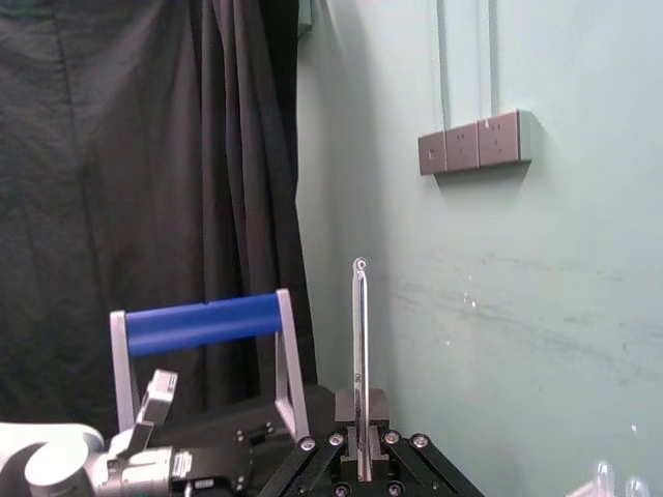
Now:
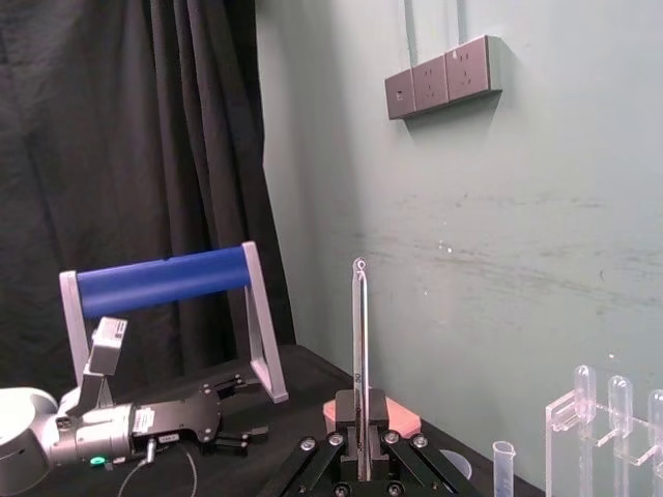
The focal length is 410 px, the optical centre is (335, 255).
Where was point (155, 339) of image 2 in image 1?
[182, 366]
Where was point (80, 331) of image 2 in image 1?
[125, 370]
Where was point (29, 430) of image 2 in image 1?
[82, 469]
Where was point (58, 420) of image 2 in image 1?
[108, 462]
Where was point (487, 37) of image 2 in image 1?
[519, 112]
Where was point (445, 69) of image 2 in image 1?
[477, 136]
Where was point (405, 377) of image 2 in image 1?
[423, 422]
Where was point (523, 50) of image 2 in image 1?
[553, 126]
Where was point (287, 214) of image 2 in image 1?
[314, 250]
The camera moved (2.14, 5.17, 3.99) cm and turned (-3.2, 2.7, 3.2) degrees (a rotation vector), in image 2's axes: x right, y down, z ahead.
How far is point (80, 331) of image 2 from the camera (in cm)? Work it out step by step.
Match in image 1: (125, 370)
Lens distortion: small
Corrected for the turn = (125, 370) rotated by (3.2, -2.7, -3.2) degrees = (110, 360)
Parallax in x = 110 - 80 = 30 px
Pixels from centre = 110 - 335 = -225 px
Depth = (focal length * move right - pixels from centre * move ahead) / parallax = (410 * 2.14 - (-225) * 3.99) / 30 = (877.4 - (-897.75)) / 30 = 1775.15 / 30 = 59.2 cm
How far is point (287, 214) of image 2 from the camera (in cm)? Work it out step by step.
Match in image 1: (314, 250)
Lens distortion: small
Corrected for the turn = (314, 250) rotated by (3.2, -2.7, -3.2) degrees = (294, 229)
Parallax in y = 229 - 214 = 15 px
Pixels from centre = 229 - 255 = -26 px
Depth = (focal length * move down - pixels from centre * move ahead) / parallax = (410 * 5.17 - (-26) * 3.99) / 15 = (2119.7 - (-103.74)) / 15 = 2223.44 / 15 = 148.2 cm
